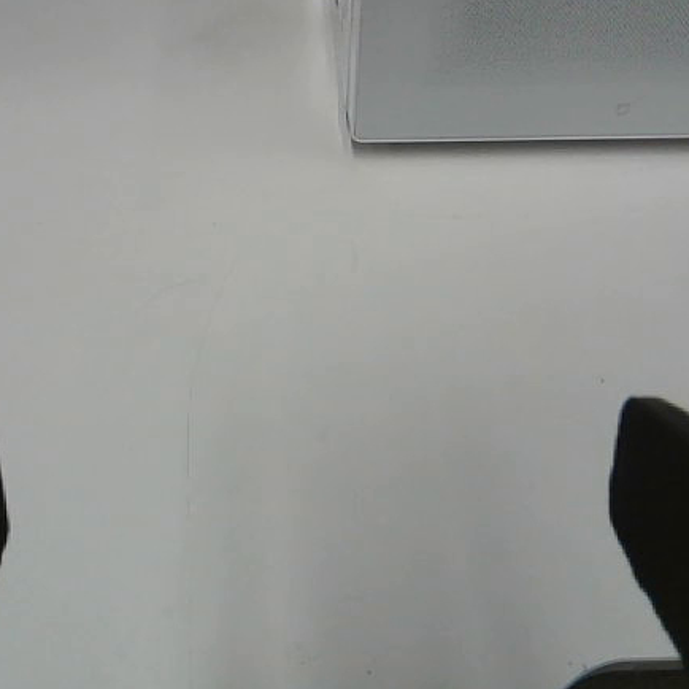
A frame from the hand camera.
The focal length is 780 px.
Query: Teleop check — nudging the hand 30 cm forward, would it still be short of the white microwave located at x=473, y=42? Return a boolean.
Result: true
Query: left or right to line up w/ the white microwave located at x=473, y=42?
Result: right
